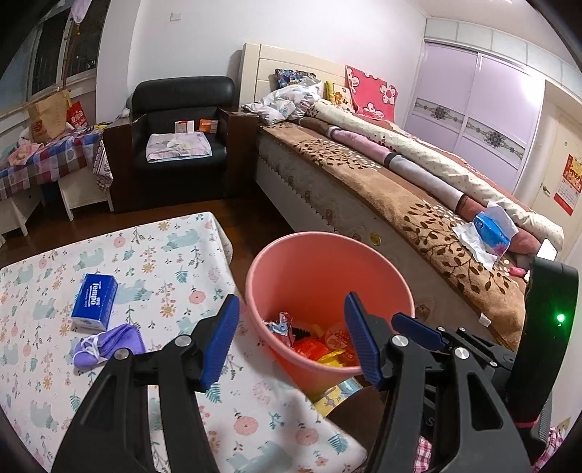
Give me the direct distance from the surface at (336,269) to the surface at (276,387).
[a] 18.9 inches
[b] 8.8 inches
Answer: b
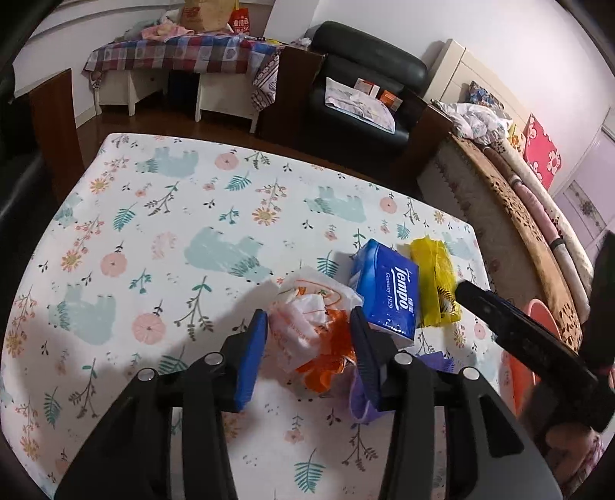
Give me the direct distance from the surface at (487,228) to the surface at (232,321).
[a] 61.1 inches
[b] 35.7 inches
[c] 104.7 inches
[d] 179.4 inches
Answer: b
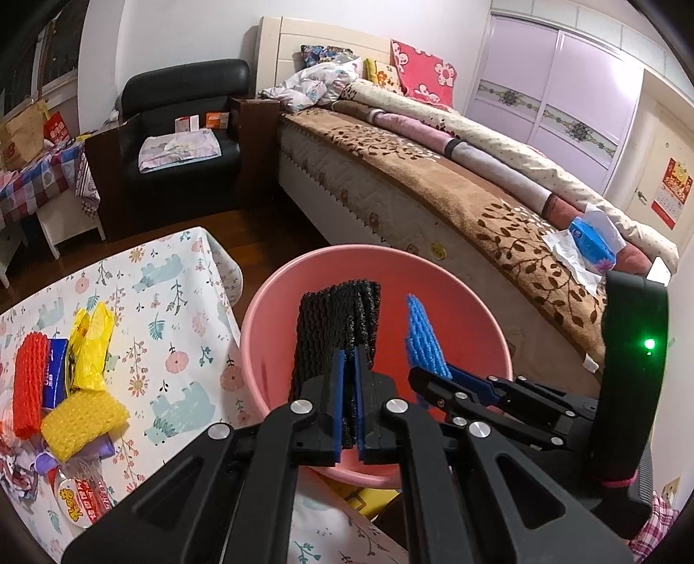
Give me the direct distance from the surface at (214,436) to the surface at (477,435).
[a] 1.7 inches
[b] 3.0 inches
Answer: b
